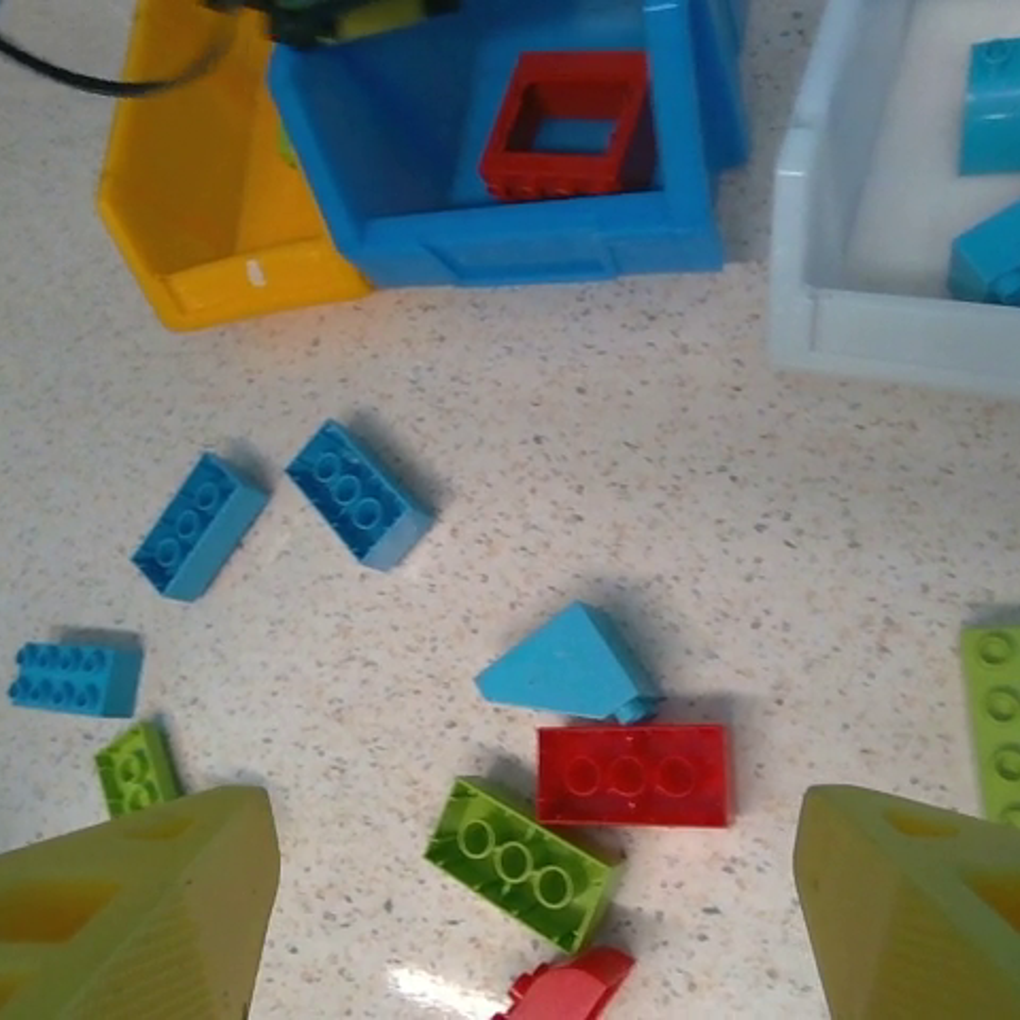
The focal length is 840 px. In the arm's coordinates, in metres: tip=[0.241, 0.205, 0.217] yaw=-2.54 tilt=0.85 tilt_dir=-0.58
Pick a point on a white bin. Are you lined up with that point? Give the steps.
White bin: at (874, 202)
Spot straight below the gripper: (780, 795)
Error right in the picture ≈ 0.056 m
Error up in the picture ≈ 0.210 m
Picture right, in the arm's axes = (cos(yaw), sin(yaw)) = (cos(-2.54), sin(-2.54)) = (-0.824, -0.566)
Picture up, in the arm's axes = (-sin(yaw), cos(yaw)) = (0.566, -0.824)
Move = error right × picture right + error up × picture up = 0.056 × (-0.824, -0.566) + 0.210 × (0.566, -0.824) = (0.073, -0.205) m
Goal = tip + move = (0.241, 0.205) + (0.073, -0.205) = (0.314, 0.000) m
Length of the move = √(0.073² + (-0.205)²) = 0.218 m
Lined up (within 0.02 m)? 0.218 ≥ 0.02, so no
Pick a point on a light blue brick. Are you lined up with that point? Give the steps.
Light blue brick: at (345, 483)
Spot straight below the gripper: (780, 795)
Error right in the picture ≈ -0.162 m
Error up in the picture ≈ 0.127 m
Picture right, in the arm's axes = (cos(yaw), sin(yaw)) = (cos(-2.54), sin(-2.54)) = (-0.824, -0.566)
Picture up, in the arm's axes = (-sin(yaw), cos(yaw)) = (0.566, -0.824)
Move = error right × picture right + error up × picture up = -0.162 × (-0.824, -0.566) + 0.127 × (0.566, -0.824) = (0.205, -0.013) m
Goal = tip + move = (0.241, 0.205) + (0.205, -0.013) = (0.446, 0.192) m
Length of the move = √(0.205² + (-0.013)²) = 0.205 m
Lined up (within 0.02 m)? 0.205 ≥ 0.02, so no
